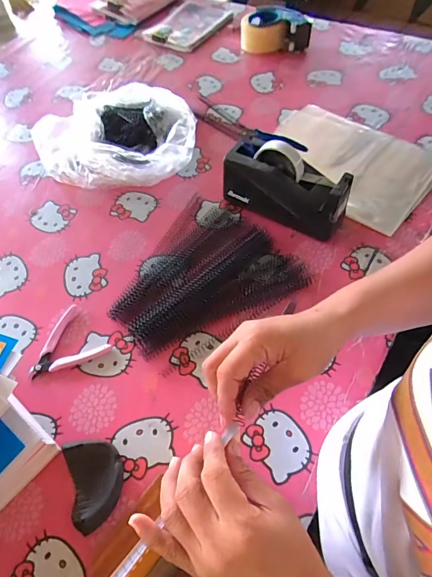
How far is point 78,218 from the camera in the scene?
2.230 feet

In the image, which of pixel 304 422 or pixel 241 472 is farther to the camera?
pixel 304 422

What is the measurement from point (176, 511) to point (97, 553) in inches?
9.91

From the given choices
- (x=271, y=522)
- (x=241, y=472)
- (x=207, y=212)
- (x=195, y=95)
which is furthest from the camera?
(x=195, y=95)

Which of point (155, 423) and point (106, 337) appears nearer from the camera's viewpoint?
point (155, 423)

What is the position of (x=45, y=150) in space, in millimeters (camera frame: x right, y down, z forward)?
(-350, -280, 760)

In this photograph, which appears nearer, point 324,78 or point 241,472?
point 241,472

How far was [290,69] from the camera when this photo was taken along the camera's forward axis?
918mm

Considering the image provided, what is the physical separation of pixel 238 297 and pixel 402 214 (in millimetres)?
339

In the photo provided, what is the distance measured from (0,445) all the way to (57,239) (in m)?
0.373

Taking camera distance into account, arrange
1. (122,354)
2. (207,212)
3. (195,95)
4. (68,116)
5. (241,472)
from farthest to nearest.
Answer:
(195,95) > (68,116) > (207,212) > (122,354) > (241,472)

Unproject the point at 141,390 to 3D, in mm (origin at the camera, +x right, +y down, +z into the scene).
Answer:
(-105, 143, 497)

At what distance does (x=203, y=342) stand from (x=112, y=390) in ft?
0.479

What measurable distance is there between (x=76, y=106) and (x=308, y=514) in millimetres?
853

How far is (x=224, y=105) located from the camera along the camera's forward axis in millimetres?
857

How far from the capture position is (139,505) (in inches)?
16.22

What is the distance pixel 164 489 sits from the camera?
243 millimetres

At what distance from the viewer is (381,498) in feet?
0.951

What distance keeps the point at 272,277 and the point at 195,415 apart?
0.246 meters

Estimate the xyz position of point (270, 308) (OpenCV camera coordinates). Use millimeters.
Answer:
(82, 32, 567)

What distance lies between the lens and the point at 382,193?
696 millimetres

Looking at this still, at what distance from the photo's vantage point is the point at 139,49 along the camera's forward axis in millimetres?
1016

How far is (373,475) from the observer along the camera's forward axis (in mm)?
305
